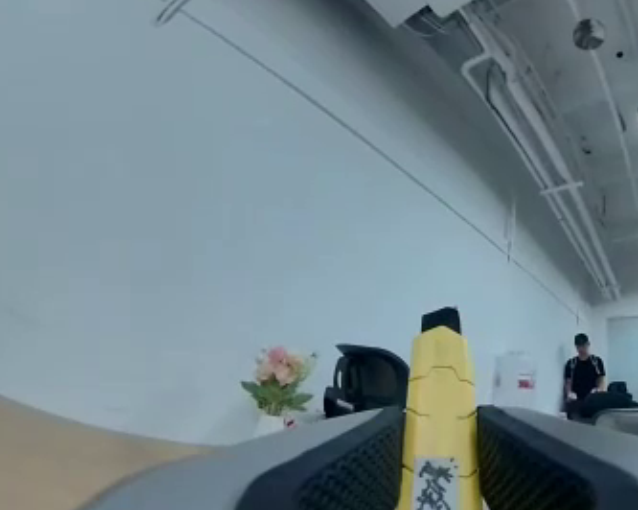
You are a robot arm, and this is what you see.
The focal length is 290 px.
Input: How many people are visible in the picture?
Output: One person
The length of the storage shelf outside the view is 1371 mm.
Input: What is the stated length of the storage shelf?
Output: 1371 mm
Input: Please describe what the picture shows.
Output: A yellow object with a black tip stands between dark textured gripper fingers, with flowers, a black item and a person in dark clothing against a pale wall in a room with exposed ceiling pipes.
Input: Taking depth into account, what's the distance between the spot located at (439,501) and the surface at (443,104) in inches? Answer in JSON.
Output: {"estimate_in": 92.6}
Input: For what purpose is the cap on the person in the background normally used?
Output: Covering and shading the head
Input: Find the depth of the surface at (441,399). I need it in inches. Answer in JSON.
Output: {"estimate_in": 3.9}
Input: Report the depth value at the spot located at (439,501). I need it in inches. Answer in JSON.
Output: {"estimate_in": 2.9}
